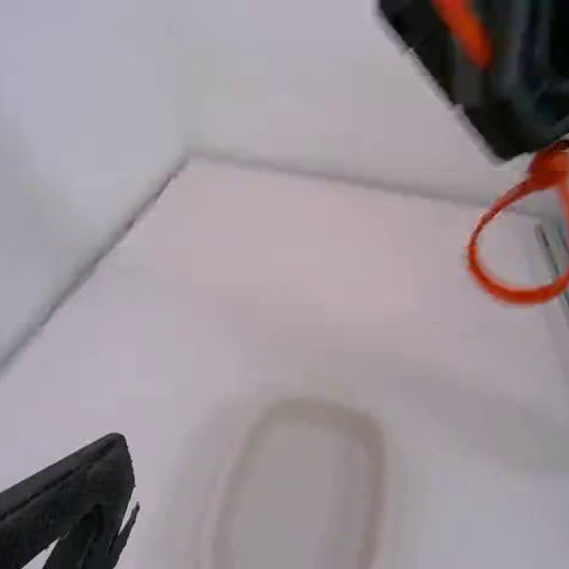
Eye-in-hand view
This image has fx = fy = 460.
Where is the strap at pixel (x=551, y=166) left-right relative to the gripper fingers, and how far? Give it in centimetres.
4 centimeters to the right
Should the gripper go up or down in the onboard camera view so it's aimed squarely at the strap at pixel (x=551, y=166)?
Up
Tell me the along-axis distance from the gripper's tips to the strap at pixel (x=551, y=166). Give it in centimetres.
3 centimeters
